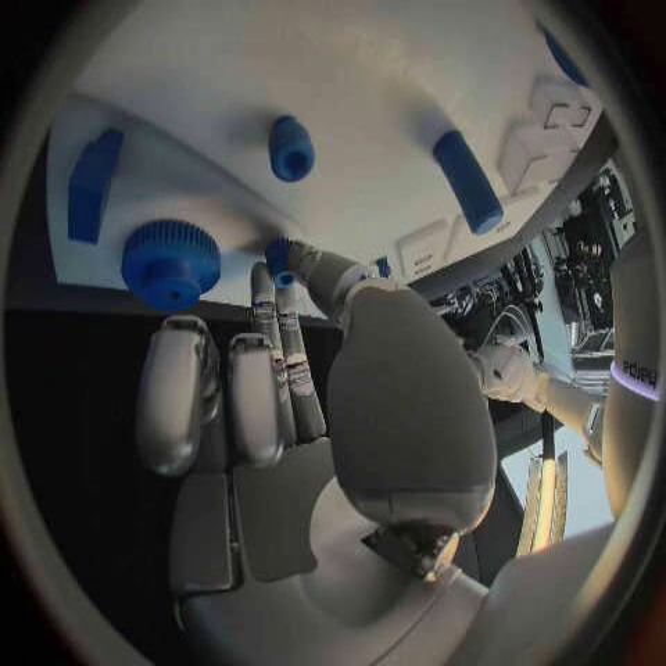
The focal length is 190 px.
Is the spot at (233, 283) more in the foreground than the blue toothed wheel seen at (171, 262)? no
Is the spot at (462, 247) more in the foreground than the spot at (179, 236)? no
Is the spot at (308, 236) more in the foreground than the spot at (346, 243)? yes
